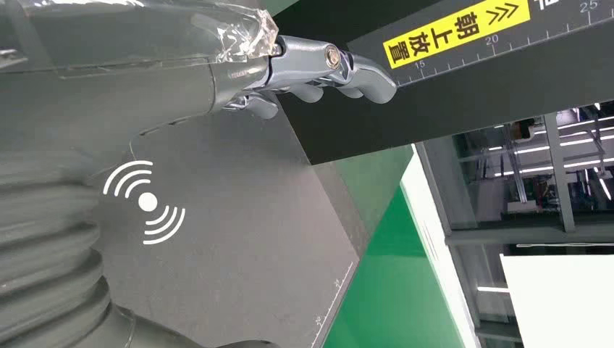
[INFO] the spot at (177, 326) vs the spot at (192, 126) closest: the spot at (177, 326)
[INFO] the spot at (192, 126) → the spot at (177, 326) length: 5.4 in
